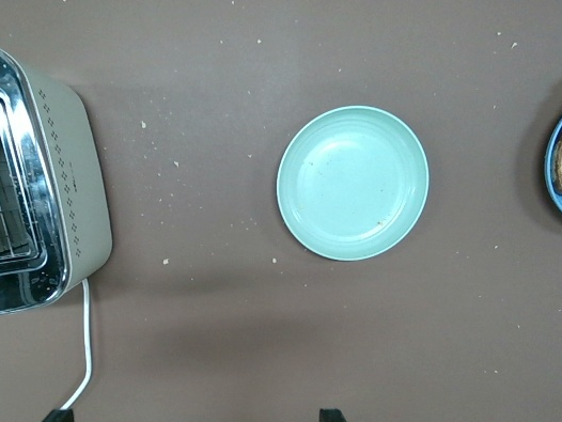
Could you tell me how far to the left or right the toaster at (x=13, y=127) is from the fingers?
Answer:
Roughly 0.180 meters to the left for the toaster at (x=13, y=127).
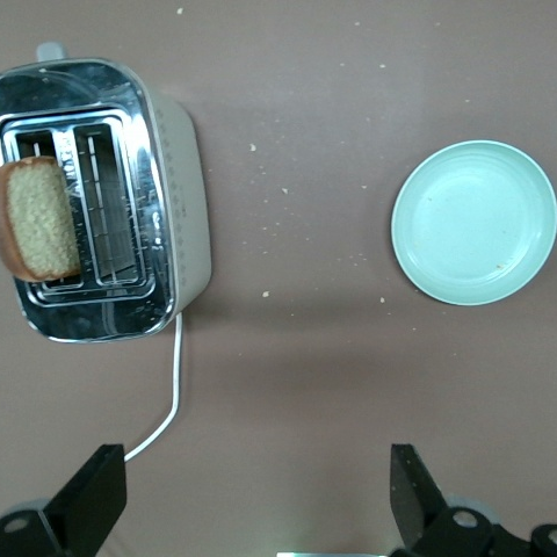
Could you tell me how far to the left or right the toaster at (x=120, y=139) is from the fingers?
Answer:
Roughly 0.133 meters to the left for the toaster at (x=120, y=139).
